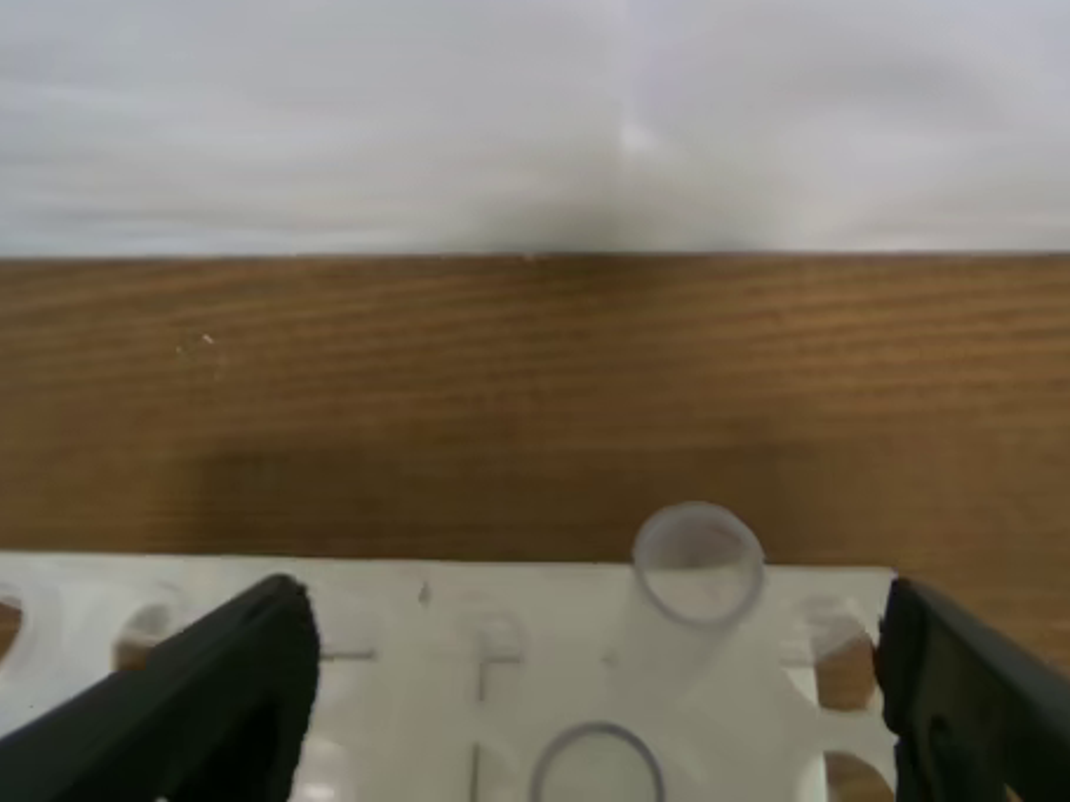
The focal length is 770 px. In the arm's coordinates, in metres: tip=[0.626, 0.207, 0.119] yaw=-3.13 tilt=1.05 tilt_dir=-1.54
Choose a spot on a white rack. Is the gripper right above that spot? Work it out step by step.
White rack: at (81, 626)
Where the gripper would land: (601, 684)
Error right in the picture ≈ -0.093 m
Error up in the picture ≈ 0.007 m
Picture right, in the arm's axes = (cos(yaw), sin(yaw)) = (cos(-3.13), sin(-3.13)) = (-1.000, -0.012)
Picture up, in the arm's axes = (-sin(yaw), cos(yaw)) = (0.012, -1.000)
Move = error right * picture right + error up * picture up = -0.093 * (-1.000, -0.012) + 0.007 * (0.012, -1.000) = (0.093, -0.006) m
Target = tip + move = (0.626, 0.207) + (0.093, -0.006) = (0.719, 0.201) m
Distance to move = sqrt(0.093^2 + (-0.006)^2) = 0.093 m
Lined up (within 0.02 m)? 0.093 >= 0.02, so no
